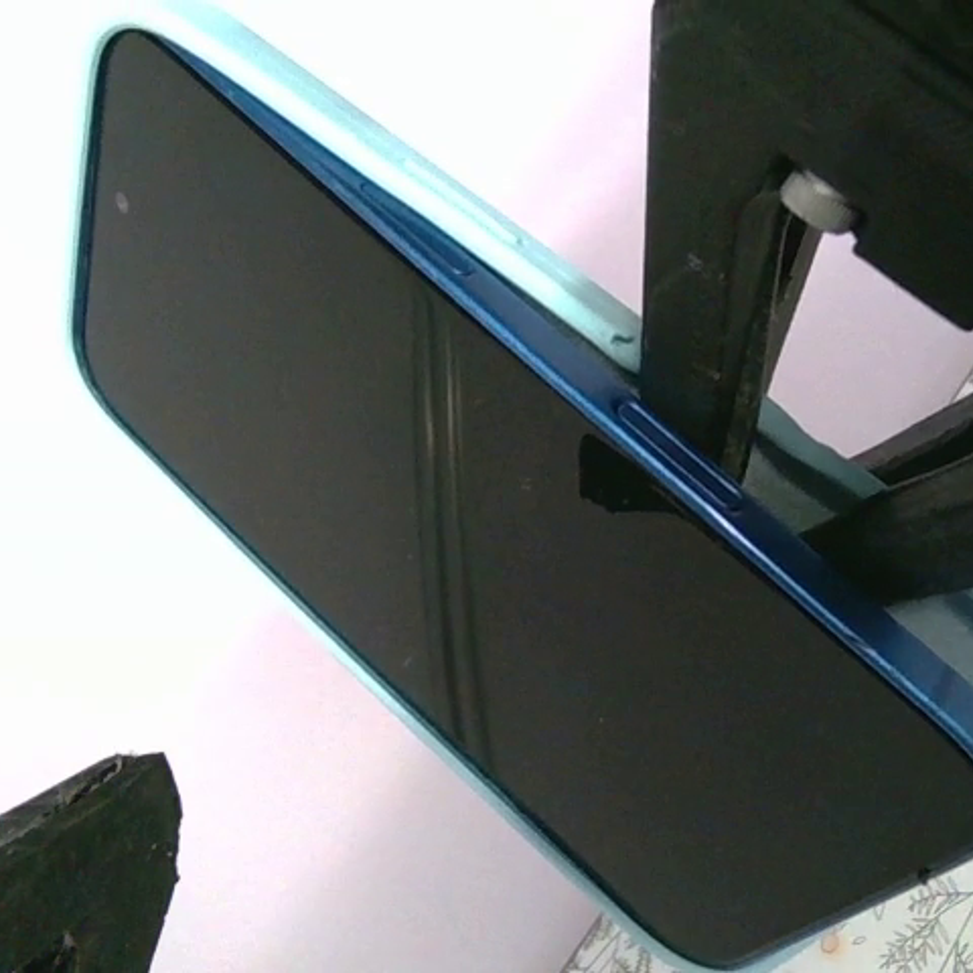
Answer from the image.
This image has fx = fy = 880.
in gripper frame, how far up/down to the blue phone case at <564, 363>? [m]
0.042 up
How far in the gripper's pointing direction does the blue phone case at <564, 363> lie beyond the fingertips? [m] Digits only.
0.022
